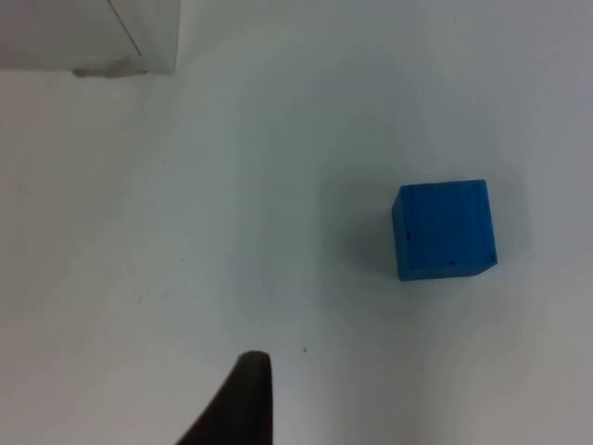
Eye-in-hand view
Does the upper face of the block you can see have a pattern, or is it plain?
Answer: Plain, one solid colour
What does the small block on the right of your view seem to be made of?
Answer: Painted wood or plastic
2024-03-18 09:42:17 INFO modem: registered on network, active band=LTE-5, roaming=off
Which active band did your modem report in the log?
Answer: The modem reported LTE-5 as the active band.
Where along the depth axis is pixel x=523, y=47, counting from the camera?
Answer: In this image, the depth of pixel x=523, y=47 is roughly 39.0 cm.
Estimate the distance between the camera and the blue block at x=444, y=231.
Answer: The distance from the camera to the blue block at x=444, y=231 is 31.7 cm.
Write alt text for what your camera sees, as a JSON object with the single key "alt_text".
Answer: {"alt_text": "A blue cube on a plain pale surface, with a black shape at the bottom edge and part of a pale object in the top left corner."}
